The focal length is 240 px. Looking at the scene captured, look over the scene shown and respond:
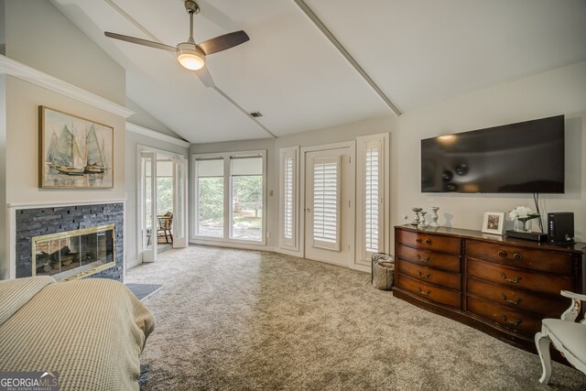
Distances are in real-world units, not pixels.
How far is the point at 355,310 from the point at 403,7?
2.95 meters

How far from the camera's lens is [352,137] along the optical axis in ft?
13.6

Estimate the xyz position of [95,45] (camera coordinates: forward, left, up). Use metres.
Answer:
(3.12, 2.56, 1.95)

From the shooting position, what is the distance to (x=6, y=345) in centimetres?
81

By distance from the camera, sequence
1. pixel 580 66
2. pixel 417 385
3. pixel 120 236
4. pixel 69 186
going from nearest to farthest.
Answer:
pixel 417 385 < pixel 580 66 < pixel 69 186 < pixel 120 236

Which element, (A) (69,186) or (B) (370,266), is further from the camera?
(B) (370,266)

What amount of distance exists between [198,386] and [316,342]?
38.1 inches

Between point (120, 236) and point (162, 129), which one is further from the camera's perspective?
point (162, 129)

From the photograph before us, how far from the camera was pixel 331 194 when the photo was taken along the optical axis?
4348 millimetres

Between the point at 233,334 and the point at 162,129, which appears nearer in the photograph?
the point at 233,334

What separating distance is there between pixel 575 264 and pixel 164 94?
539cm

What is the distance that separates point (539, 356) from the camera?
1.76m

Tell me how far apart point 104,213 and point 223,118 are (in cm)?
255

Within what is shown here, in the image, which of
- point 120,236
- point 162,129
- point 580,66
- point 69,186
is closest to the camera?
point 580,66

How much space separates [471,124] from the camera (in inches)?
111

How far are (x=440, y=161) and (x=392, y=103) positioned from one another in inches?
42.5

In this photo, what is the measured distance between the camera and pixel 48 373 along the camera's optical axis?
77cm

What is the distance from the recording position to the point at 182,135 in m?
5.52

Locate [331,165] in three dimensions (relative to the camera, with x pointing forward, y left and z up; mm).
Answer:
(4355, -707, 549)

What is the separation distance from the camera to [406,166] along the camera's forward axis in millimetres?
3492

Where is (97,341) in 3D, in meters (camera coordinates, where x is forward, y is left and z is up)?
(0.94, 0.77, -0.57)

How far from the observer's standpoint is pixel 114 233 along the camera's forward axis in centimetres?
334

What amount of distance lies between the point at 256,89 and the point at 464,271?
3501 millimetres
